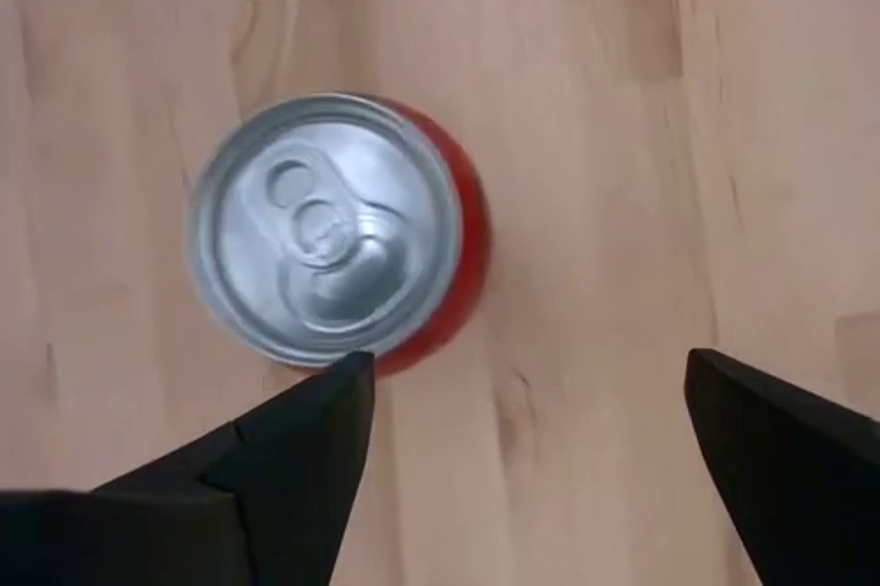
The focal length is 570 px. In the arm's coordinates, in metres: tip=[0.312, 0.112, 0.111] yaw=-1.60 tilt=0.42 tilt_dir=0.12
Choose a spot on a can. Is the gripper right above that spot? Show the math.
Can: pixel (340, 240)
Going straight down, the gripper lands at: (528, 334)
Offset right in the picture ≈ -0.040 m
Offset up in the picture ≈ 0.026 m
Picture right, in the arm's axes = (cos(yaw), sin(yaw)) = (cos(-1.60), sin(-1.60)) = (-0.029, -1.000)
Picture up, in the arm's axes = (-sin(yaw), cos(yaw)) = (1.000, -0.029)
Move = offset right × picture right + offset up × picture up = -0.040 × (-0.029, -1.000) + 0.026 × (1.000, -0.029) = (0.027, 0.039) m
Goal = tip + move = (0.312, 0.112) + (0.027, 0.039) = (0.339, 0.151) m
Length of the move = √(0.027² + 0.039²) = 0.047 m
Lined up (within 0.02 m)? 0.047 ≥ 0.02, so no
